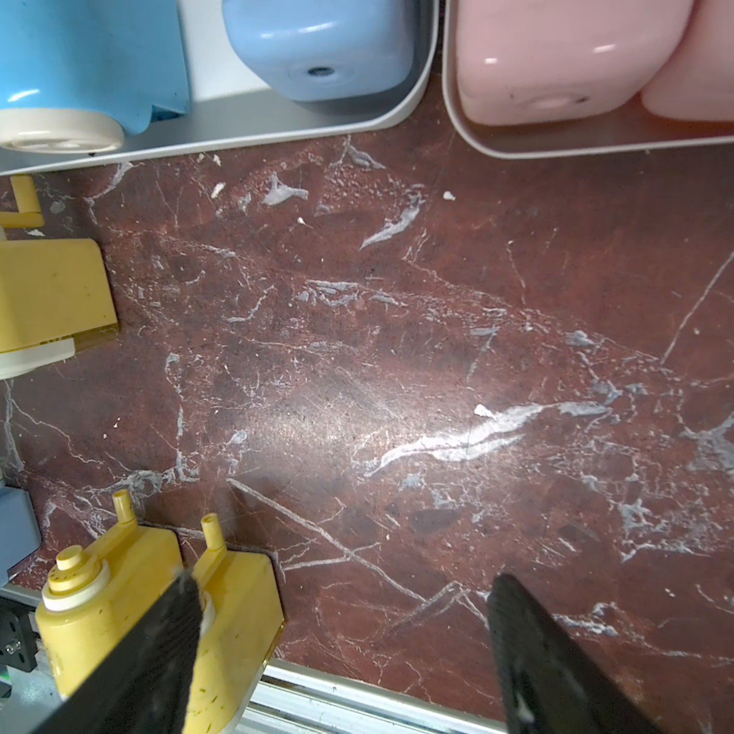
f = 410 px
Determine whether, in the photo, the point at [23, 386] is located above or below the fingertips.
Above.

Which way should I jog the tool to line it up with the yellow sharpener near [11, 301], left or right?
Left.

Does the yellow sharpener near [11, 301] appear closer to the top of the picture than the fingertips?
Yep.

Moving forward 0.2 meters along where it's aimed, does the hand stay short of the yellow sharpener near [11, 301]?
Nope.

